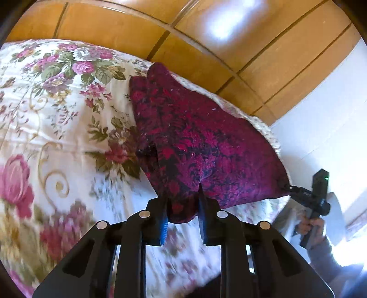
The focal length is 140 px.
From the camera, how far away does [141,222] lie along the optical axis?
0.223 ft

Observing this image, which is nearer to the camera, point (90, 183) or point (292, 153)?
point (90, 183)

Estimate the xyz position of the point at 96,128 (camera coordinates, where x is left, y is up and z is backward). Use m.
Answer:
(0.116, 0.033, -0.163)

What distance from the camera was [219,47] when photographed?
1.480ft

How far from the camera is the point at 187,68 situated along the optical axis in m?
0.52

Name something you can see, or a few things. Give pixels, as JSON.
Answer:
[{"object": "maroon garment", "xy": [202, 142]}, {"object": "floral bedspread", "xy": [46, 114]}]

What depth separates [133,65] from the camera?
308 mm

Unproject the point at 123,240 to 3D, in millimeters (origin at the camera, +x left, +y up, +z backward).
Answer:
(28, -42, -54)

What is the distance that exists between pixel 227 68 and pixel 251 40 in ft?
0.64

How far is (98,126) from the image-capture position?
16.7cm

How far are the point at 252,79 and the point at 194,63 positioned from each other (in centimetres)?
37.1

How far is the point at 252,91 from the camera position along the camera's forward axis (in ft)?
2.40

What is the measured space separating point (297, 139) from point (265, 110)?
1.494ft

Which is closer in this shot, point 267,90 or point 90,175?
point 90,175

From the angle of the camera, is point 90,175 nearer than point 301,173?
Yes

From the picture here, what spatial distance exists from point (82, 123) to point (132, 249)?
0.17m

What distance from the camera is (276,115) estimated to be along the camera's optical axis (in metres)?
1.04

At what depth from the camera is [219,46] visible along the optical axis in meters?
0.45
